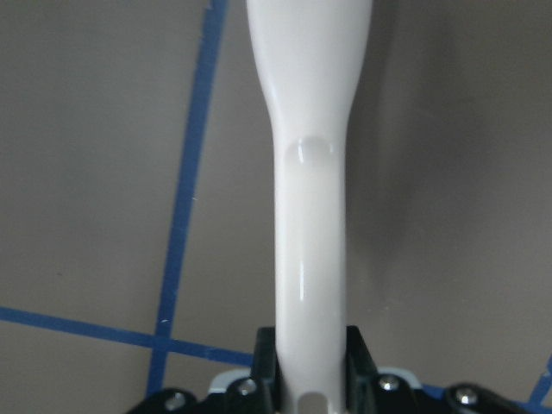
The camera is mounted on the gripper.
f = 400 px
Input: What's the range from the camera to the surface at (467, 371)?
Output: approx. 24.9 cm
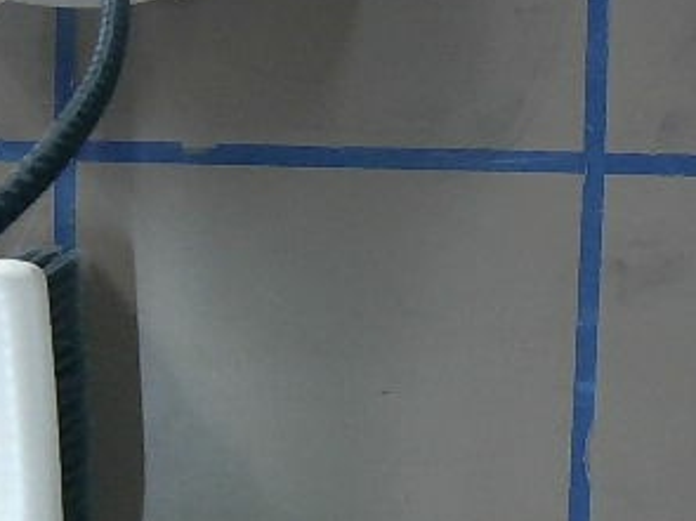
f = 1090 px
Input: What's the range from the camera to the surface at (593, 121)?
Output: approx. 48.9 cm
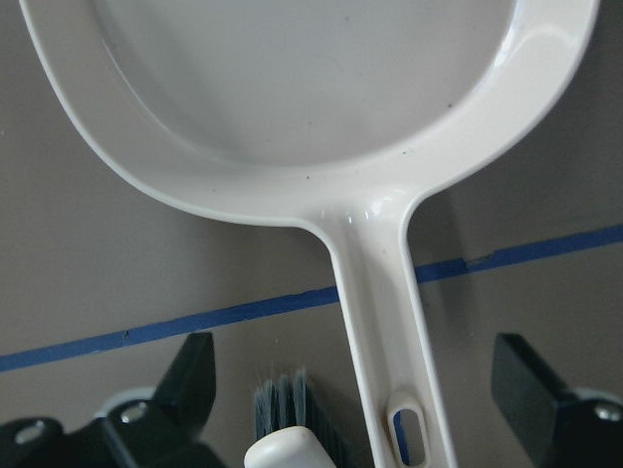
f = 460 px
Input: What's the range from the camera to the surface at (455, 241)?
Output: approx. 24.3 cm
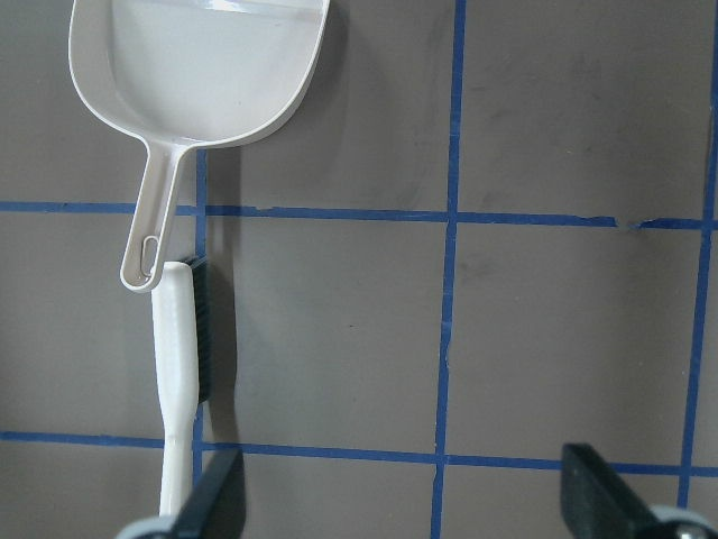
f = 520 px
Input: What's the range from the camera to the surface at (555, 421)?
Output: approx. 50.4 cm
